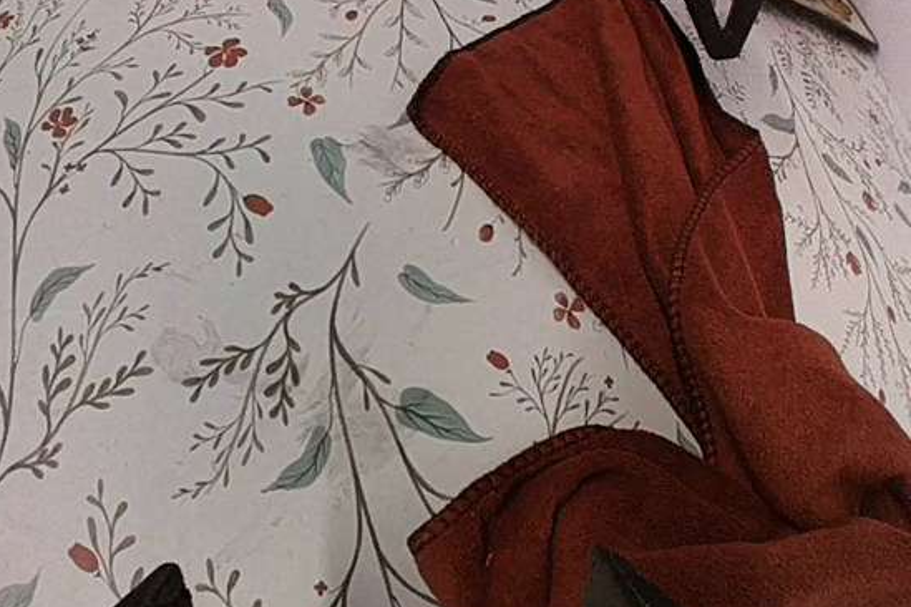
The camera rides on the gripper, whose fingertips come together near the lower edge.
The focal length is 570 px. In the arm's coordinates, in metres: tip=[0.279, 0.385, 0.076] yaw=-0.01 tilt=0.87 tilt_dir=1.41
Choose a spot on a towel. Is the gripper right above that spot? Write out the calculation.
Towel: pixel (581, 115)
Going straight down, the gripper lands at: (350, 572)
Gap right in the image ≈ 0.103 m
Gap up in the image ≈ 0.183 m
Image right, in the arm's axes = (cos(yaw), sin(yaw)) = (cos(-0.01), sin(-0.01)) = (1.000, -0.010)
Image up, in the arm's axes = (-sin(yaw), cos(yaw)) = (0.010, 1.000)
Move = gap right × image right + gap up × image up = 0.103 × (1.000, -0.010) + 0.183 × (0.010, 1.000) = (0.105, 0.182) m
Target = tip + move = (0.279, 0.385) + (0.105, 0.182) = (0.384, 0.567) m
Length of the move = √(0.105² + 0.182²) = 0.210 m
Lined up (within 0.02 m)? 0.210 ≥ 0.02, so no
